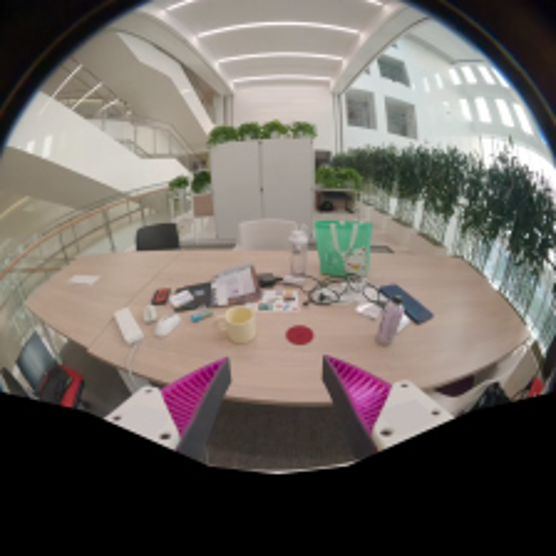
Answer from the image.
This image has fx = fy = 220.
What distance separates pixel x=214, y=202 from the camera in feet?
10.3 feet
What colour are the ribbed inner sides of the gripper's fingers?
magenta
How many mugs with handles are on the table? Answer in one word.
One
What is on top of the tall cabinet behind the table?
green plants
